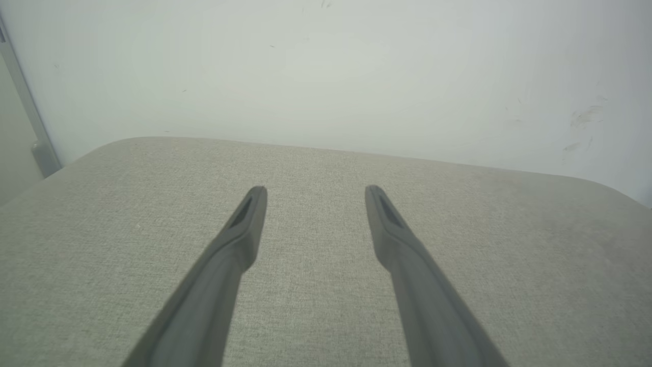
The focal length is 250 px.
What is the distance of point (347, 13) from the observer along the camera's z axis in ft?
1.738

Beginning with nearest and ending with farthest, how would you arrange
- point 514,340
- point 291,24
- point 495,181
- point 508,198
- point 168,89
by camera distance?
point 514,340 < point 508,198 < point 495,181 < point 291,24 < point 168,89

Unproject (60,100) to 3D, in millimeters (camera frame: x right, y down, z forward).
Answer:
(-688, -192, 619)

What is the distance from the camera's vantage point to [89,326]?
0.179 meters

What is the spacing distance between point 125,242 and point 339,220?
0.227m

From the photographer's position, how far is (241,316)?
7.80 inches

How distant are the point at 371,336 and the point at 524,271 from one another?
0.197 metres

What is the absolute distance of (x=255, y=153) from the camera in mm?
454

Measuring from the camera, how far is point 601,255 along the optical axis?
11.91 inches

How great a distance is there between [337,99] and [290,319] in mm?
519

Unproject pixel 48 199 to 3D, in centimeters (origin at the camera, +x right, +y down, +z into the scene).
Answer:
(-34.6, 3.1, 29.7)

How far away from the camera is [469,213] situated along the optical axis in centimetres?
34.5

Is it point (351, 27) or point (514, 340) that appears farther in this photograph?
point (351, 27)

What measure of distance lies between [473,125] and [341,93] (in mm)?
363

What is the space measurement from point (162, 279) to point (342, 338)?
0.536ft

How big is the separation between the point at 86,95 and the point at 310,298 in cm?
77.7

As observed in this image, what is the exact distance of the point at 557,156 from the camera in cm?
70.1

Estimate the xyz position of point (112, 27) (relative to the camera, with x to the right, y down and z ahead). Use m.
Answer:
(-0.474, -0.328, 0.537)

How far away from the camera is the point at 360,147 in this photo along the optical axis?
0.682 m

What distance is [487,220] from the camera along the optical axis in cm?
33.5

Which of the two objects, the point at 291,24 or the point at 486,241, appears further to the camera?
the point at 291,24

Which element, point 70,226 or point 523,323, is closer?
point 523,323

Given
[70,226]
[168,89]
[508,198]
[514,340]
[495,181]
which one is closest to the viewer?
[514,340]
